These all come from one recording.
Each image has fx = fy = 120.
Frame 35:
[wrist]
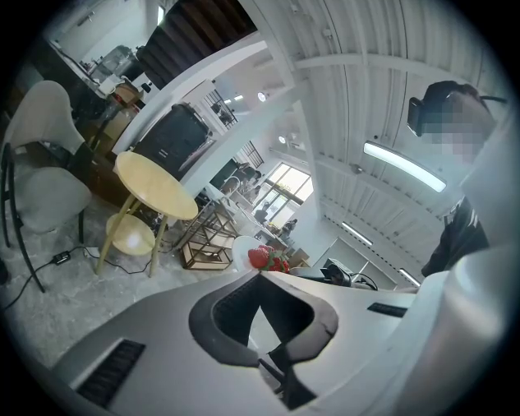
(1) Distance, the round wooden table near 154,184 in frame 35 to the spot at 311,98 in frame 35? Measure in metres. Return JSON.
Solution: {"estimate_m": 2.28}
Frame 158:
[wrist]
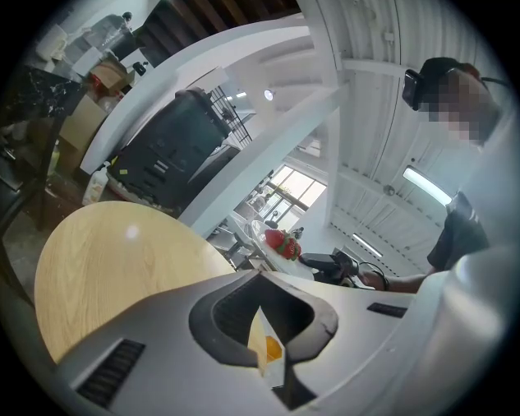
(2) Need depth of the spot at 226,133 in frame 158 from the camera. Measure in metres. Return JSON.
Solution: {"estimate_m": 0.92}
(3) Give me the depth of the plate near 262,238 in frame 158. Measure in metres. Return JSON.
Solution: {"estimate_m": 0.20}
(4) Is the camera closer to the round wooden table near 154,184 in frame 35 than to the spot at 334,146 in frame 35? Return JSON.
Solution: {"estimate": true}
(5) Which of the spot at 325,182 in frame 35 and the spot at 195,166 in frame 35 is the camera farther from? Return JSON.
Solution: {"estimate": "spot at 325,182 in frame 35"}
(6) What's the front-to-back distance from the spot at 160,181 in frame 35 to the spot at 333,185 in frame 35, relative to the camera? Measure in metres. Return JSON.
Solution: {"estimate_m": 2.44}
